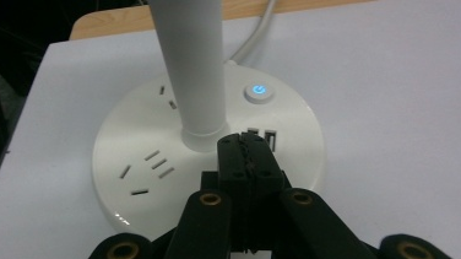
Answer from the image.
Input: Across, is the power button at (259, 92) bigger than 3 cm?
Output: no
